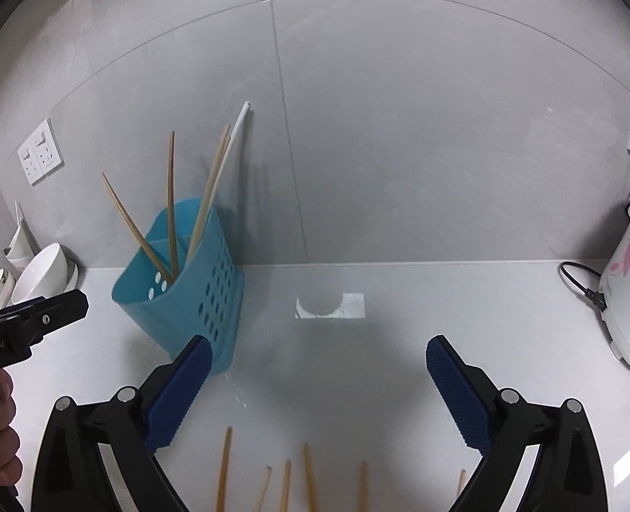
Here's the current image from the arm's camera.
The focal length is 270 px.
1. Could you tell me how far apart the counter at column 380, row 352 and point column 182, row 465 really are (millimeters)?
246 mm.
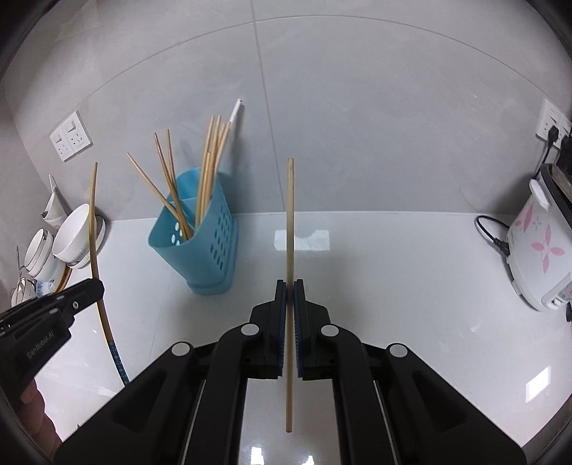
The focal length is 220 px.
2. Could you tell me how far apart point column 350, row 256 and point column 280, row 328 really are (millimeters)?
284 mm.
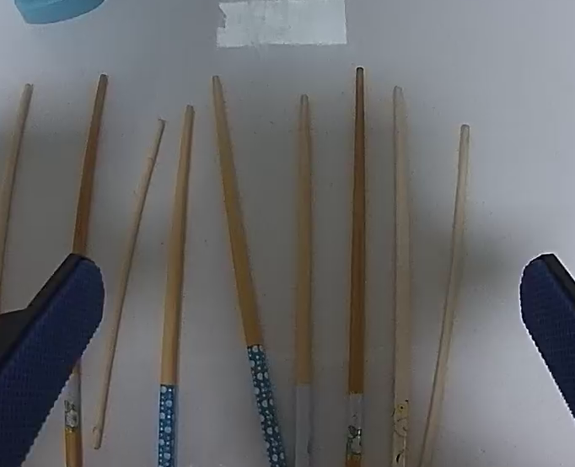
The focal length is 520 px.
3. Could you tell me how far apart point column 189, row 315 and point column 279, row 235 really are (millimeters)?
64 mm.
